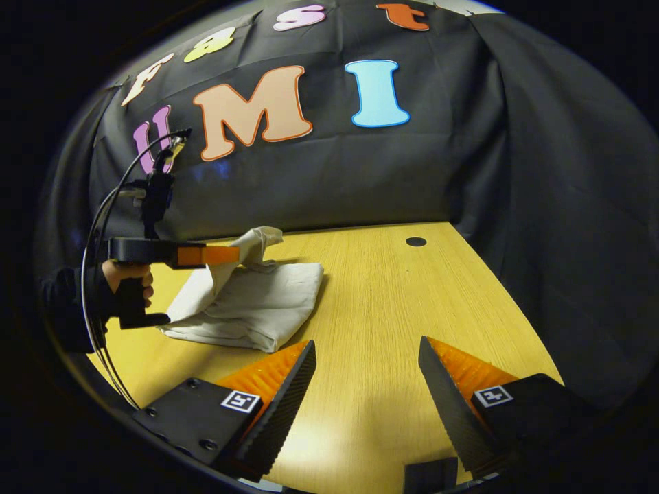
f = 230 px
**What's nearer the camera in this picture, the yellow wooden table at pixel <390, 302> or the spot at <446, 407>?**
The spot at <446, 407>.

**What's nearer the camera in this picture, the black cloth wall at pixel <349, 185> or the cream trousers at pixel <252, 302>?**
The cream trousers.

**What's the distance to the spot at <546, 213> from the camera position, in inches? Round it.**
15in.

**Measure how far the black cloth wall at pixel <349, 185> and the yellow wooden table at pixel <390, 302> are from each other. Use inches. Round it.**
16in.

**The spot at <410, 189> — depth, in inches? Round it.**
23in.

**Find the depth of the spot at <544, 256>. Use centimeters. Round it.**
42cm.

